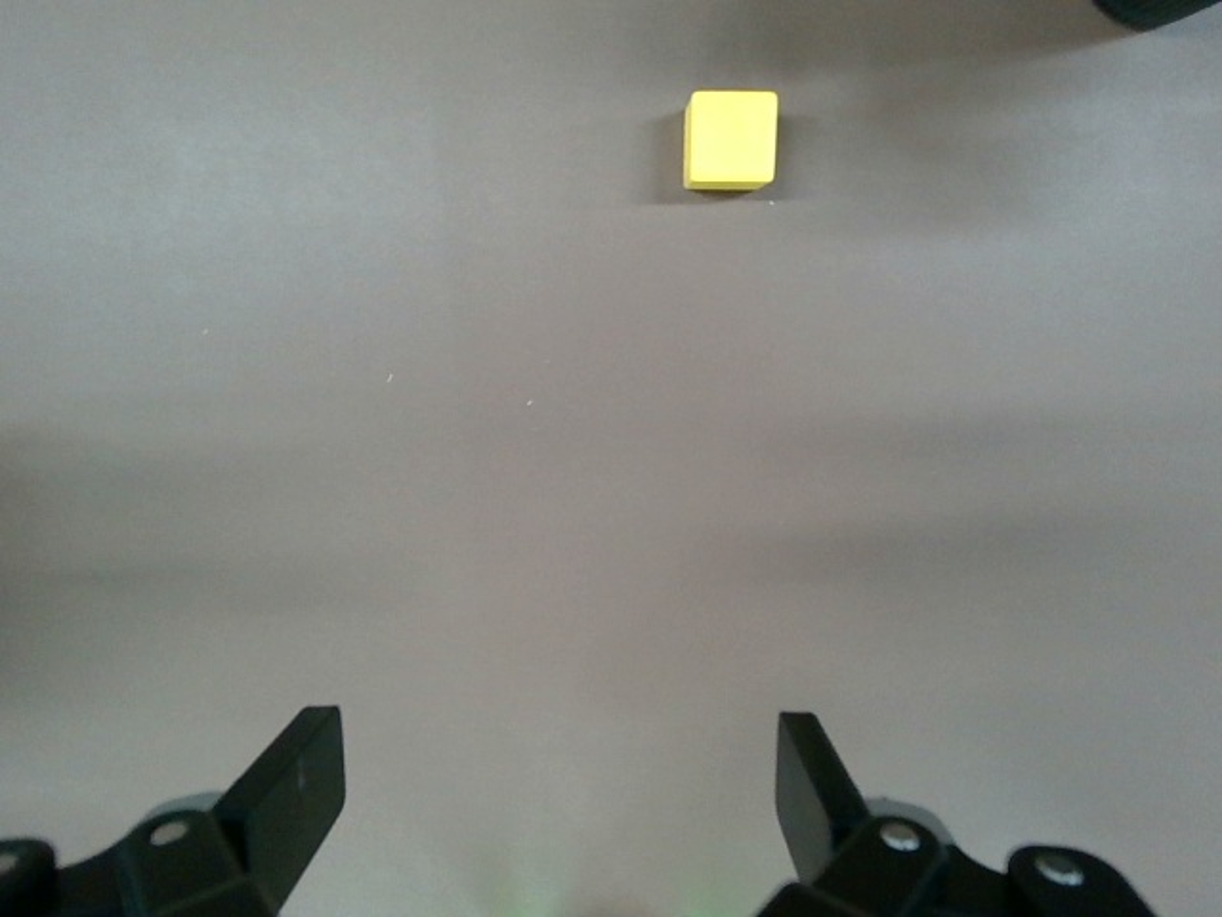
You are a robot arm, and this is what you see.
| the yellow block near x=732, y=123_width | 5.2cm. |
| viewer distance to the yellow block near x=732, y=123 | 42.2cm. |
